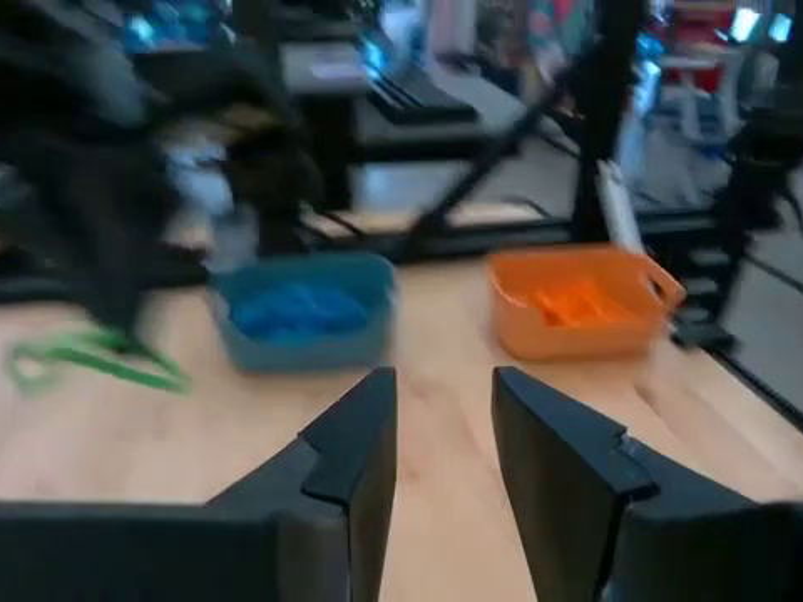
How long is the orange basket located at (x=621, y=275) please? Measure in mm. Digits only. 160
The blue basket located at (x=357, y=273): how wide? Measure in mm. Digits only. 141
